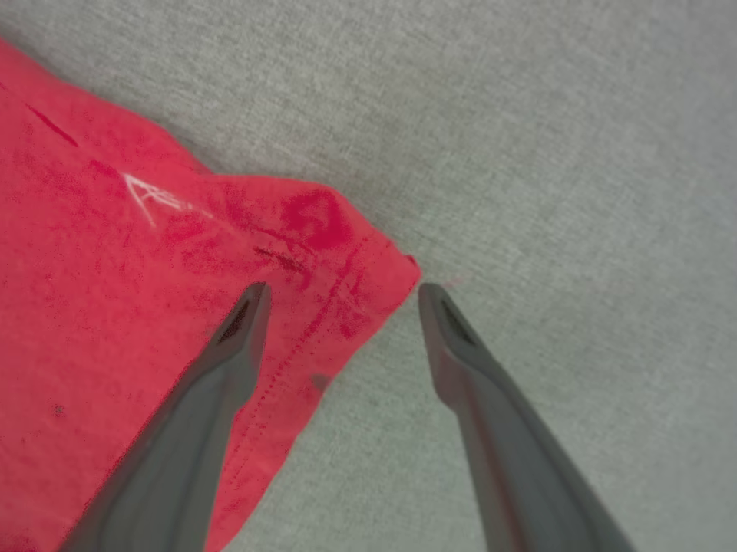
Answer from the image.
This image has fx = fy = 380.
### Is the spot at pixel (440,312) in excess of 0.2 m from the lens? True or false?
false

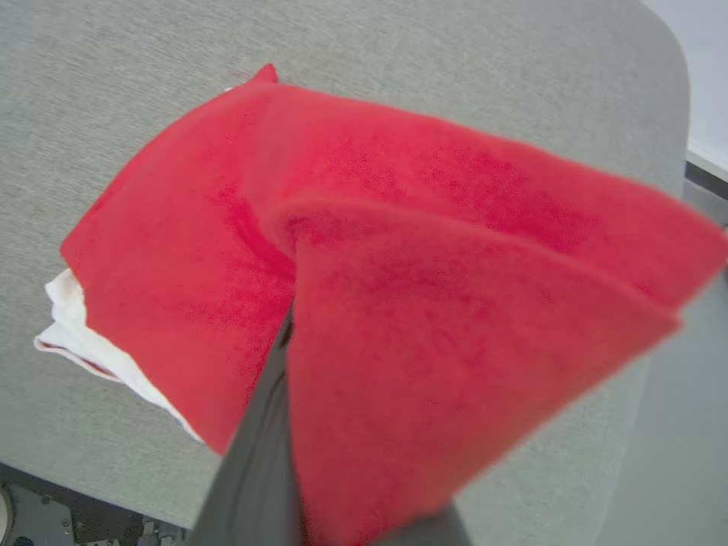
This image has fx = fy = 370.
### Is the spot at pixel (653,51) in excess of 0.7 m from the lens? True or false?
false

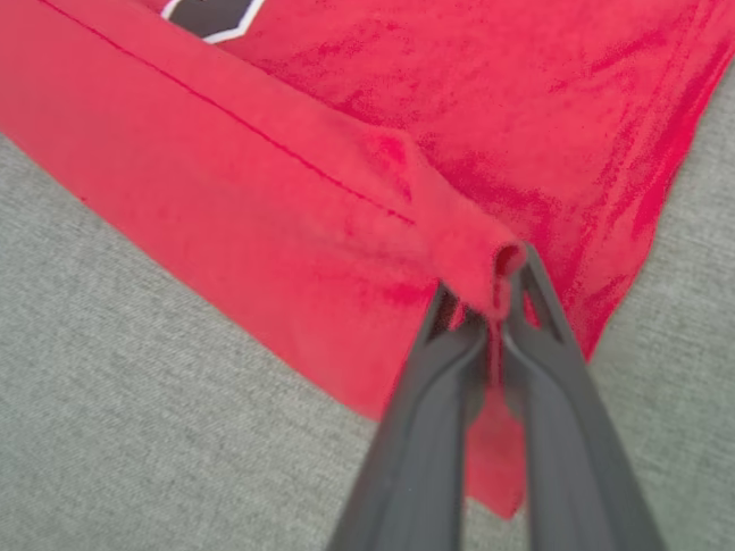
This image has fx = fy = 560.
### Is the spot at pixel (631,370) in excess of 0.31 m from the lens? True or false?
false

